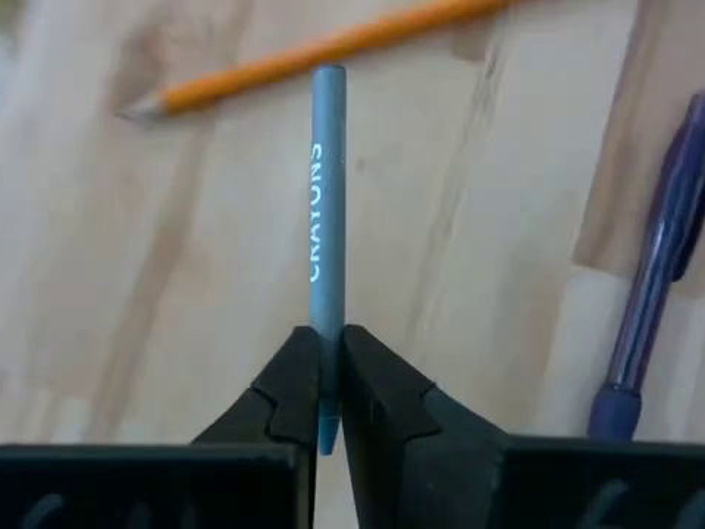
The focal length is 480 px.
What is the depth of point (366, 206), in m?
0.15
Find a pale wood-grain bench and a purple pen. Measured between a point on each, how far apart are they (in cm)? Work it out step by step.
Pale wood-grain bench: at (35, 294), depth ≈ 15.6 cm
Purple pen: at (655, 265), depth ≈ 14.4 cm
Gap in the image plane ≈ 19.5 cm
Depth gap = 15.6 - 14.4 = 1.2 cm
Distance = √(gap in the image plane² + depth gap²) = √(19.5² + 1.2²) = 19.5 cm
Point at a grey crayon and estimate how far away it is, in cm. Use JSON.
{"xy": [323, 221], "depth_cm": 9.8}
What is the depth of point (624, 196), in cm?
14.9
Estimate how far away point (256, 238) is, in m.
0.15
